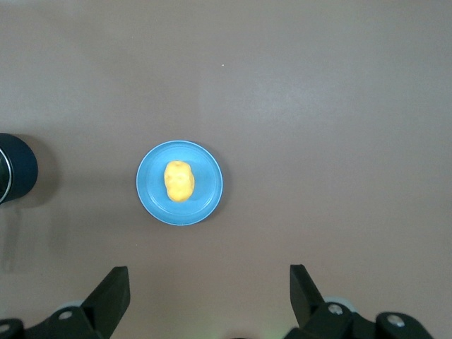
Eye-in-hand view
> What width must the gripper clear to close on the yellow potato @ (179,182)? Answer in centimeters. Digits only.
6.3
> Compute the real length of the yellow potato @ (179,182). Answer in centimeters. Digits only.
9.0
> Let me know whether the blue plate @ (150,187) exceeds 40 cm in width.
No
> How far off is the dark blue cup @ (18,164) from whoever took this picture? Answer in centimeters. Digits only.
58.0
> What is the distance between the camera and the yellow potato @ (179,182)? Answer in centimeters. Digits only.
58.0
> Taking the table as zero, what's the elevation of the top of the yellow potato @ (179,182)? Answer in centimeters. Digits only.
6.1
